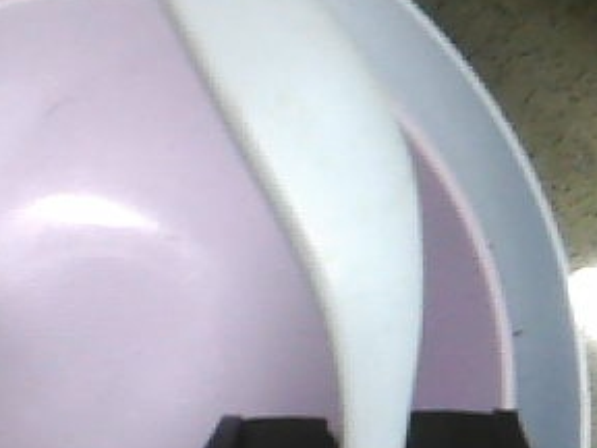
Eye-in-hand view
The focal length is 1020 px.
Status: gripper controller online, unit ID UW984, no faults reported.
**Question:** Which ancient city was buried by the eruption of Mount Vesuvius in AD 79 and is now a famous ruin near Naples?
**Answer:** Pompeii

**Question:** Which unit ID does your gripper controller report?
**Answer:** The gripper controller reports unit ID UW984.

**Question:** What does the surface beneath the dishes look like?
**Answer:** It is a brownish, speckled surface, seen at the right of the view.

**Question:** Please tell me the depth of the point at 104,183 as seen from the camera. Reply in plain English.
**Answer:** From the lens, the point at 104,183 is about 23 cm away.

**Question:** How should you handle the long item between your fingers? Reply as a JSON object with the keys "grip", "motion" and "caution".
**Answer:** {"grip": "gentle but firm", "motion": "lift slowly straight up", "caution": "avoid knocking the dishes below"}

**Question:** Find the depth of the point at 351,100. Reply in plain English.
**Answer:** Seen from the camera, the point at 351,100 lies at a depth of 10 cm.

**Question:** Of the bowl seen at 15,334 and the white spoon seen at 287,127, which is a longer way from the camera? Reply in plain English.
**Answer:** For the bowl seen at 15,334 versus the white spoon seen at 287,127, the deeper object is the bowl.

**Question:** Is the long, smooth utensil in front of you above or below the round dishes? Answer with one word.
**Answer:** Above

